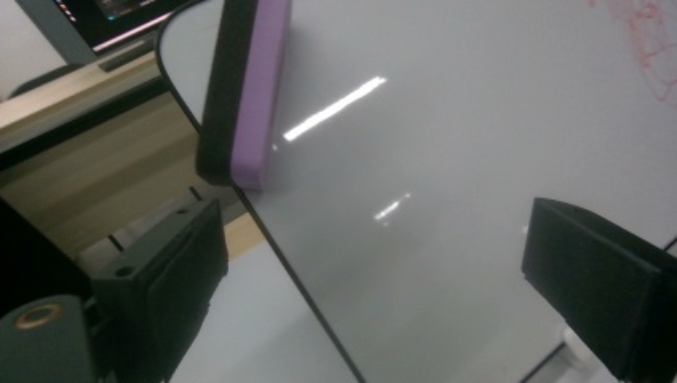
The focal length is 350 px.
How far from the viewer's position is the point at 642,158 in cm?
24.8

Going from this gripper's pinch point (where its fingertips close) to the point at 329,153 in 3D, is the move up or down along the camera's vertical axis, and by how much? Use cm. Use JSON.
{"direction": "up", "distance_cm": 3.0}

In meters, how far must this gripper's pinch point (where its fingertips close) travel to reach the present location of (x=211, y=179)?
0.08

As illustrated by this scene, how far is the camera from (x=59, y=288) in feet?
3.49

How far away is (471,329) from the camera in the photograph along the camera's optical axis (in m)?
0.21

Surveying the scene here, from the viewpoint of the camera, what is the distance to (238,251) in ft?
1.40

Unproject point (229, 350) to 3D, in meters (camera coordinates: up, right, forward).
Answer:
(-0.146, -0.101, 0.318)

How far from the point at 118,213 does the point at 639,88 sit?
5.025ft

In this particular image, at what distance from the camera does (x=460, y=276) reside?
0.21 m

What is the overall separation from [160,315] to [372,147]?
0.541 ft

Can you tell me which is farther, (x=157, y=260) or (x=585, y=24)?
(x=585, y=24)

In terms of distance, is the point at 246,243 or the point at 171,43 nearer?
the point at 171,43

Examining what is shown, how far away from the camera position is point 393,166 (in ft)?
0.69

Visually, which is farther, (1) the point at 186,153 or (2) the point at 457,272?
(1) the point at 186,153

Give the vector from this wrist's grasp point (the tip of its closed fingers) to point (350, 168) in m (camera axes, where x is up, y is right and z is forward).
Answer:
(0.021, -0.003, 0.094)

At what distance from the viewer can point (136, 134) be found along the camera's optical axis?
124.0 centimetres

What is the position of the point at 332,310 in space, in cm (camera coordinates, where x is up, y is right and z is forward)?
(-6.7, -0.3, 19.6)

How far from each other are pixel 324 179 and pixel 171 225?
131mm

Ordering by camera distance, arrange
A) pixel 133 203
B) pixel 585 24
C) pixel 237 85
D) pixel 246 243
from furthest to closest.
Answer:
1. pixel 133 203
2. pixel 246 243
3. pixel 585 24
4. pixel 237 85

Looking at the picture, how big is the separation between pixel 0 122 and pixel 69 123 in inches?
18.37

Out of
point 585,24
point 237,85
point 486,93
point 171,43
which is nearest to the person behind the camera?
point 237,85

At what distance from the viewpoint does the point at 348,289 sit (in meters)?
0.20

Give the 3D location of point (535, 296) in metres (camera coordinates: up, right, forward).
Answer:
(-0.066, 0.125, 0.218)

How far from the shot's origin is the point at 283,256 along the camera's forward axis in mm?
196

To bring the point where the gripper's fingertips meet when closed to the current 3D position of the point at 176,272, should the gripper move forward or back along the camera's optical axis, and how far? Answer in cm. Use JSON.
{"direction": "back", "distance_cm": 4.4}

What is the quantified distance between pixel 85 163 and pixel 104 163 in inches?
2.19

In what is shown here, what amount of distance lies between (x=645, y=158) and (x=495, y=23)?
0.15m
